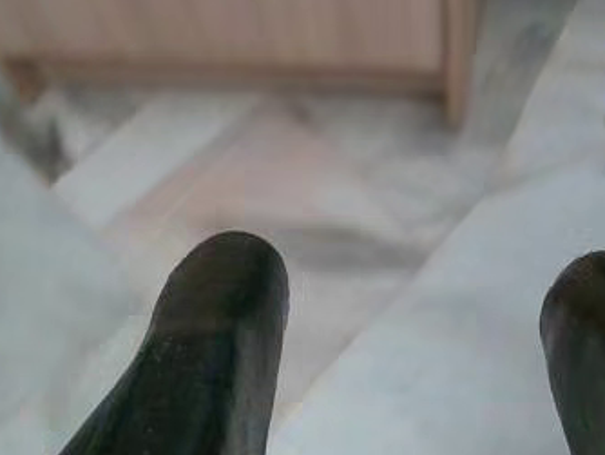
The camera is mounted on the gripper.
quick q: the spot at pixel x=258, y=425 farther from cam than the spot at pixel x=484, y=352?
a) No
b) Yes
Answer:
a
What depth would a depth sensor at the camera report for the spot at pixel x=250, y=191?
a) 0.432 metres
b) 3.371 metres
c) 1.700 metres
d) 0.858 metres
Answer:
d
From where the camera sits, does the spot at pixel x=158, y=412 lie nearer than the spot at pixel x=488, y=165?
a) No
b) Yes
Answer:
b
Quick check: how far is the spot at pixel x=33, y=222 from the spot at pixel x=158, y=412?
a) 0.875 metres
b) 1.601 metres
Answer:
a
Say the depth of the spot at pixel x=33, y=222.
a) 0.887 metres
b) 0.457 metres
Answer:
a
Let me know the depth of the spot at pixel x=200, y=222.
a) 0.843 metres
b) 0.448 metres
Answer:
a
